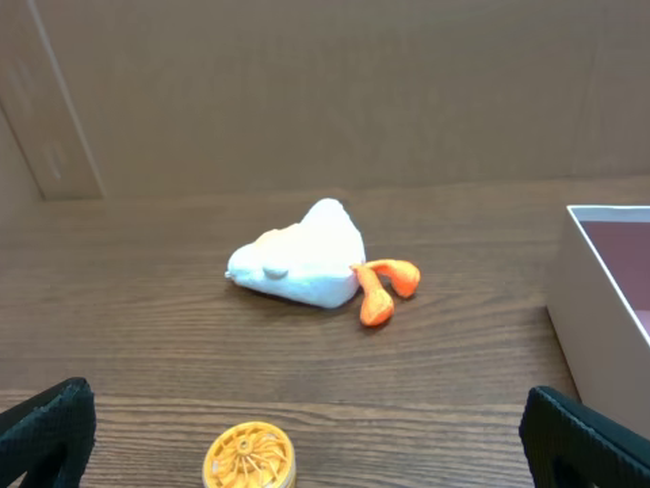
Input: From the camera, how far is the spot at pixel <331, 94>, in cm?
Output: 55.6 centimetres
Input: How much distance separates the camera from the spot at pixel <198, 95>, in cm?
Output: 57.2 centimetres
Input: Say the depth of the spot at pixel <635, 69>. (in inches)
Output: 20.2 inches
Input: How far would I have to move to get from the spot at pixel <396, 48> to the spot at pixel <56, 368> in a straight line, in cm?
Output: 48.2 centimetres
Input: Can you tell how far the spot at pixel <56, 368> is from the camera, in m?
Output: 0.349 metres
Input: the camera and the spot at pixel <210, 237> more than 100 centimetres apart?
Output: no
